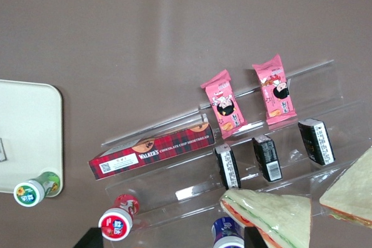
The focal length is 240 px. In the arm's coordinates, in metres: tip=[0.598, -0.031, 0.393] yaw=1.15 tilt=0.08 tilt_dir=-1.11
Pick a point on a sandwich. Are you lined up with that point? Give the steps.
Sandwich: at (272, 217)
Going straight down, the gripper lands at: (194, 145)
Error right in the image ≈ 0.118 m
Error up in the image ≈ -0.090 m
Image right, in the arm's axes = (cos(yaw), sin(yaw)) = (cos(1.15), sin(1.15)) = (0.408, 0.913)
Image up, in the arm's axes = (-sin(yaw), cos(yaw)) = (-0.913, 0.408)
Move = error right × image right + error up × image up = 0.118 × (0.408, 0.913) + (-0.090) × (-0.913, 0.408) = (0.130, 0.071) m
Goal = tip + move = (0.598, -0.031) + (0.130, 0.071) = (0.728, 0.040) m
Distance to move = √(0.130² + 0.071²) = 0.148 m
Lined up (within 0.02 m)? 0.148 ≥ 0.02, so no
